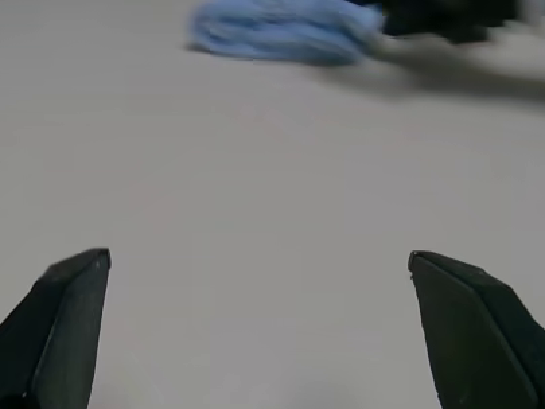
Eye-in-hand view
How far does the camera sit from pixel [291, 86] (inches)? Format: JSON
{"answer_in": 15.6}
Now determine: pixel [147, 306] or pixel [311, 141], which is farther from the camera? Format: JSON
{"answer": "pixel [311, 141]"}
What's the range from the camera to pixel [283, 233] (inches)? Format: JSON
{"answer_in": 10.3}
